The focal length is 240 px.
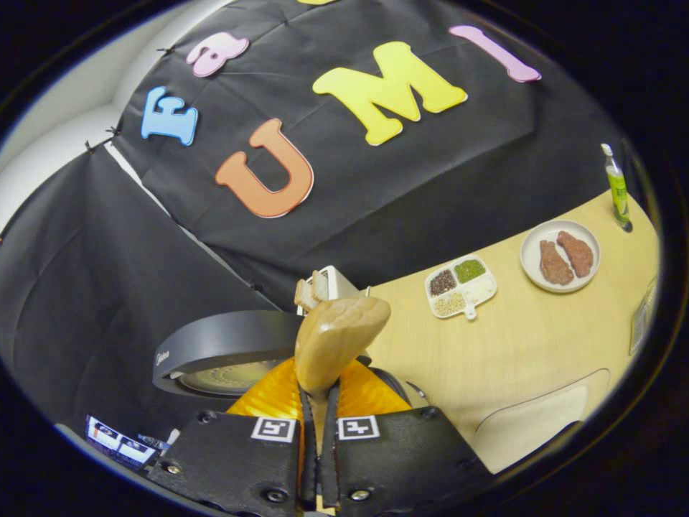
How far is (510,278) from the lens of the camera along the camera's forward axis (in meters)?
0.423

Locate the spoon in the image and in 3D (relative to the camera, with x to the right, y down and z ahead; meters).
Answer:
[338, 337], at (-0.002, 0.034, 0.083)

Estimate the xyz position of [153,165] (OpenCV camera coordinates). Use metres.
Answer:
(-0.748, -0.441, 0.613)

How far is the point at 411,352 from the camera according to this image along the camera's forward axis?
17.96 inches

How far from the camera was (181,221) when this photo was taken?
757mm

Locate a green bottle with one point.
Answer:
[618, 187]

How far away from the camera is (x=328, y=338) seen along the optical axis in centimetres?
8.3

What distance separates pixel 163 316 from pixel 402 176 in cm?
114.8

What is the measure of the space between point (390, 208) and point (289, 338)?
1.862 ft

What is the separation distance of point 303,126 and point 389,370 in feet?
2.386

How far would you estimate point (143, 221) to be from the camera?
0.593 m

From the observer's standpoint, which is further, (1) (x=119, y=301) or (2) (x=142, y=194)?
(1) (x=119, y=301)

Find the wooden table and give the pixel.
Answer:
[521, 345]

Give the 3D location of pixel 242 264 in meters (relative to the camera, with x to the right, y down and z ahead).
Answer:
(-0.398, 0.027, 0.844)

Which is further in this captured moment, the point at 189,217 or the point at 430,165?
the point at 189,217

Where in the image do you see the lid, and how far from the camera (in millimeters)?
[227,352], 133 millimeters

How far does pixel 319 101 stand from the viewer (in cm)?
48.8

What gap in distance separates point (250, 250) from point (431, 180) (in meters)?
0.668

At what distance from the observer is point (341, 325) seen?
82 millimetres

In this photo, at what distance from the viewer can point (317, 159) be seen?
0.587 meters
